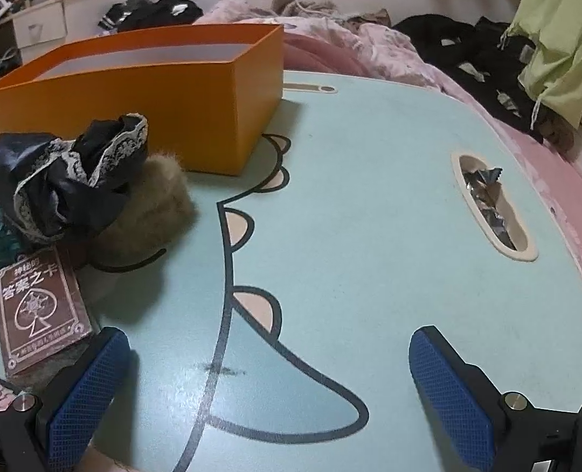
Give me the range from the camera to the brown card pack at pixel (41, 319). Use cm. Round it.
Along the camera's viewing axis, the brown card pack at pixel (41, 319) is 9 cm out.
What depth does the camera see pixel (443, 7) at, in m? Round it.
Pixel (443, 7) sits 0.97 m from the camera.
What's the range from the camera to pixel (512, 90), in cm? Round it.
The camera is separated from pixel (512, 90) by 86 cm.
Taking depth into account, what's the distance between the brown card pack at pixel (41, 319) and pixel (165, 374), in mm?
Going straight from the brown card pack at pixel (41, 319) to pixel (165, 374) covers 49 mm.
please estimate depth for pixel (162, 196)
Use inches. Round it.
In this image, the depth of pixel (162, 196) is roughly 5 in.
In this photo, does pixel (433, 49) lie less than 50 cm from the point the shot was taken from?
no
